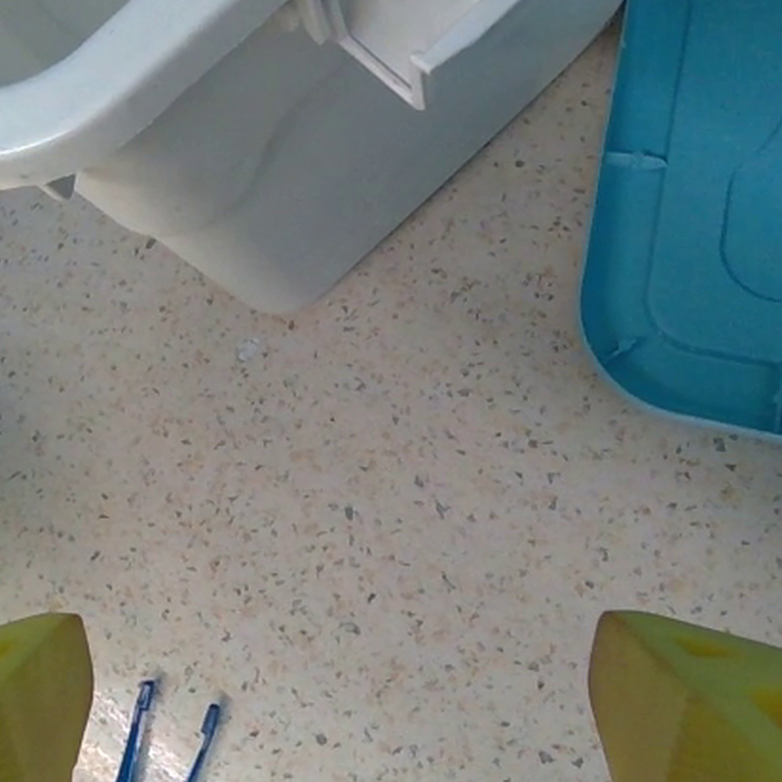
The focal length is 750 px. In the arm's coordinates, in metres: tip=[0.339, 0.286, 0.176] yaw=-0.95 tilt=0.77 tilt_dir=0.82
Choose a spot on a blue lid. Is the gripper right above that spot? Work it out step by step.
Blue lid: pixel (756, 285)
Where the gripper would land: (430, 615)
Offset right in the image ≈ 0.114 m
Offset up in the image ≈ 0.102 m
Image right, in the arm's axes = (cos(yaw), sin(yaw)) = (cos(-0.95), sin(-0.95)) = (0.582, -0.813)
Image up, in the arm's axes = (-sin(yaw), cos(yaw)) = (0.813, 0.582)
Move = offset right × image right + offset up × image up = 0.114 × (0.582, -0.813) + 0.102 × (0.813, 0.582) = (0.149, -0.033) m
New position = tip + move = (0.339, 0.286) + (0.149, -0.033) = (0.488, 0.253) m
Length of the move = √(0.149² + (-0.033)²) = 0.153 m
Lined up (within 0.02 m)? 0.153 ≥ 0.02, so no
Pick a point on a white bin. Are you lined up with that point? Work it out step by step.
White bin: pixel (259, 90)
Where the gripper would land: (430, 615)
Offset right in the image ≈ -0.018 m
Offset up in the image ≈ 0.102 m
Image right, in the arm's axes = (cos(yaw), sin(yaw)) = (cos(-0.95), sin(-0.95)) = (0.582, -0.813)
Image up, in the arm's axes = (-sin(yaw), cos(yaw)) = (0.813, 0.582)
Move = offset right × image right + offset up × image up = -0.018 × (0.582, -0.813) + 0.102 × (0.813, 0.582) = (0.072, 0.074) m
New position = tip + move = (0.339, 0.286) + (0.072, 0.074) = (0.411, 0.360) m
Length of the move = √(0.072² + 0.074²) = 0.103 m
Lined up (within 0.02 m)? 0.103 ≥ 0.02, so no
